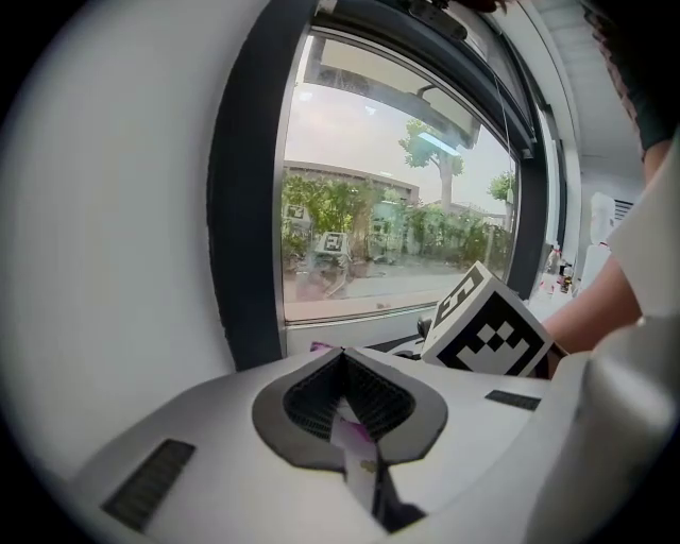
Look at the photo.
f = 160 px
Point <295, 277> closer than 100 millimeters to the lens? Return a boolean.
false
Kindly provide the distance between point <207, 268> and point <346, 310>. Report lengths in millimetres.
235 millimeters
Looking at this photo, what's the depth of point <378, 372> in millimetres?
74 millimeters
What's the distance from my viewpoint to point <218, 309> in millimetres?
98 millimeters
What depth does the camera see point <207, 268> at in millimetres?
87 millimeters
